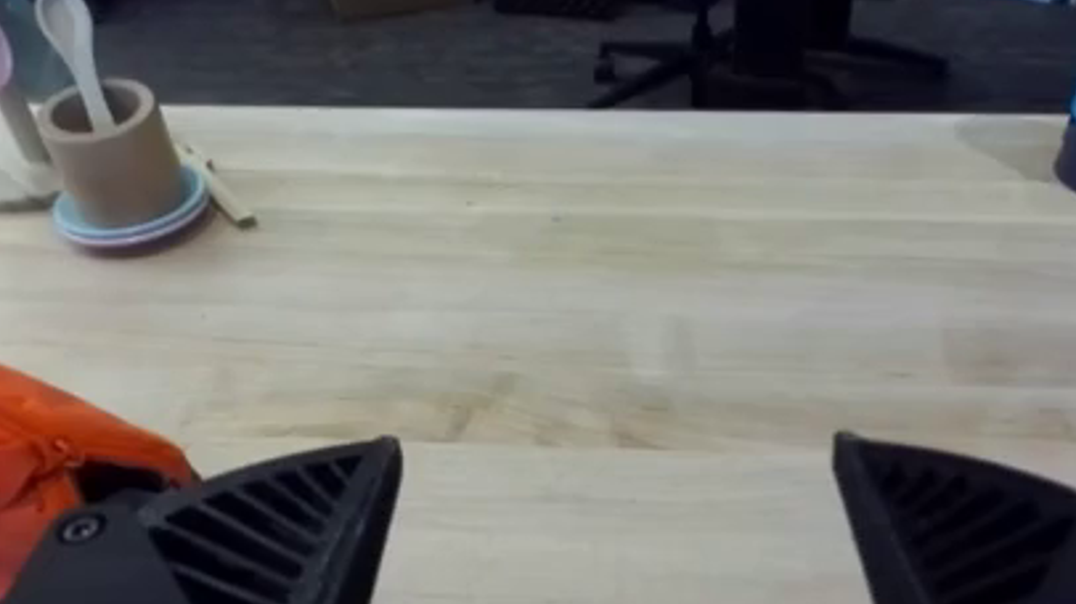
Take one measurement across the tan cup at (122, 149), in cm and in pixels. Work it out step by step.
Physical size ≈ 5.6 cm
Endpoints: (61, 172), (168, 132)
Size in pixels = √((168 − 61)² + (172 − 132)²) = 114 px
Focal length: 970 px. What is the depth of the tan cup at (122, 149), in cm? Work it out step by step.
Depth = focal length × physical size ÷ size in pixels = 970 × 5.6 ÷ 114 = 47.6 cm
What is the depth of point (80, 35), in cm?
50.3
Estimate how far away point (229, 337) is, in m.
0.462
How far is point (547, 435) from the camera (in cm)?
40.9
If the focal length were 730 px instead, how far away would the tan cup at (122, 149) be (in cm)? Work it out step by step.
Depth = focal length × physical size ÷ size in pixels = 730 × 5.6 ÷ 114 = 35.9 cm
